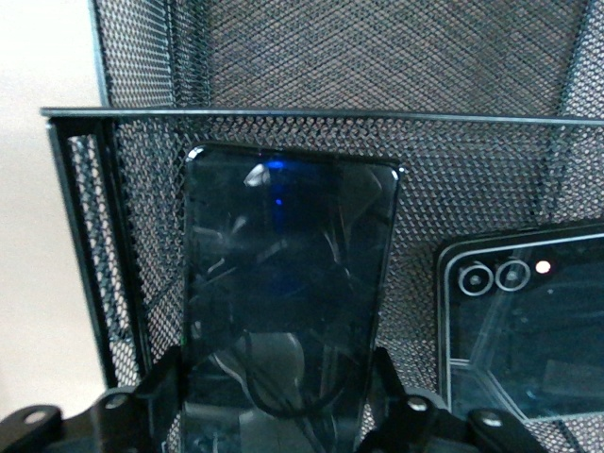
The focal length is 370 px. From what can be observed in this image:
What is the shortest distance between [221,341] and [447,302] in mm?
85

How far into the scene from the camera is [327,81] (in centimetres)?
23.9

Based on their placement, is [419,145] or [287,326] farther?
[419,145]

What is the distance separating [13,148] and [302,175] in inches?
9.63

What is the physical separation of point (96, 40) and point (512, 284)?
0.164 metres

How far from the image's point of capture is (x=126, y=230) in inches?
5.42

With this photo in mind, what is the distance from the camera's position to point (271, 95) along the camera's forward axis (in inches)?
9.50

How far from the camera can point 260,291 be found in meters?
0.133

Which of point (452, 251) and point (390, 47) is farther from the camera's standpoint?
point (390, 47)

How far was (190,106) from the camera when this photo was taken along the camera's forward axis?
21.1 centimetres

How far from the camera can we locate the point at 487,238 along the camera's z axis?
12.9 cm

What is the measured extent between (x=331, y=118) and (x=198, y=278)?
72mm

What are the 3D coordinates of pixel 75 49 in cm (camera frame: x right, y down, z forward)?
(-14.6, -11.4, 23.2)

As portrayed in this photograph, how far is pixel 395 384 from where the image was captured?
12.1cm

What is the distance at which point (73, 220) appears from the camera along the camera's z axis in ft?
0.372

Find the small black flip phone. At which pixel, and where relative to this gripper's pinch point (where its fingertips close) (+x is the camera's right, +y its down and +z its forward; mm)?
(528,321), offset (94, -25, -30)

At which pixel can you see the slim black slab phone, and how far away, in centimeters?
(284,263), 13.0 centimeters

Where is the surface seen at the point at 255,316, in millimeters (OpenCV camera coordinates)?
(-18, 33, 136)
